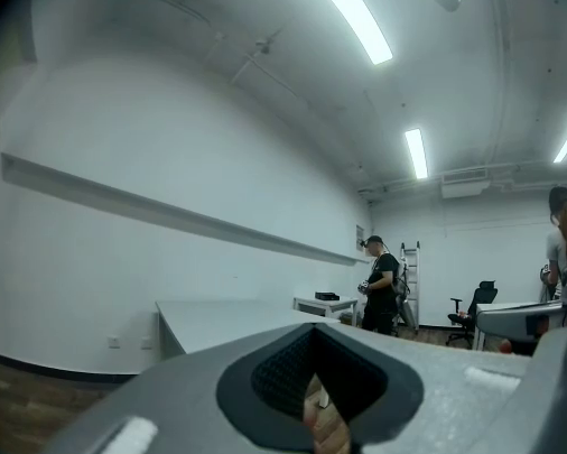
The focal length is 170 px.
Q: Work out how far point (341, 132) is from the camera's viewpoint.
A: 7.6 feet
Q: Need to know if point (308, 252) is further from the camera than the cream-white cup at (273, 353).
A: No cream-white cup in view, so I can't say.
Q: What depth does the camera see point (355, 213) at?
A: 10.9 feet
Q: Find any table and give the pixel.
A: (220, 320)
